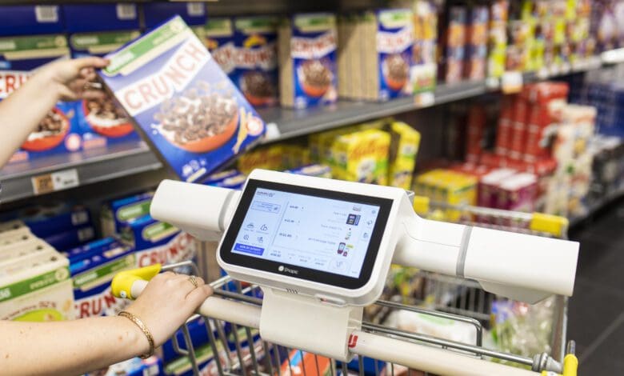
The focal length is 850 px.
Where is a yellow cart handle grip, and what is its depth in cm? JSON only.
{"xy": [130, 278], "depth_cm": 121.4}
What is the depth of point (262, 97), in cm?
201.0
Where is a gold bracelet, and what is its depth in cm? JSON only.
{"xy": [143, 330], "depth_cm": 111.0}
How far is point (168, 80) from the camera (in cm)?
146.9
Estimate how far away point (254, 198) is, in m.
1.15
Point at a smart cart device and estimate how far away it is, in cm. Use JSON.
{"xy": [350, 250], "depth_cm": 106.8}
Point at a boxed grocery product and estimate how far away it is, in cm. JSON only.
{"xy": [182, 101], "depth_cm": 147.1}
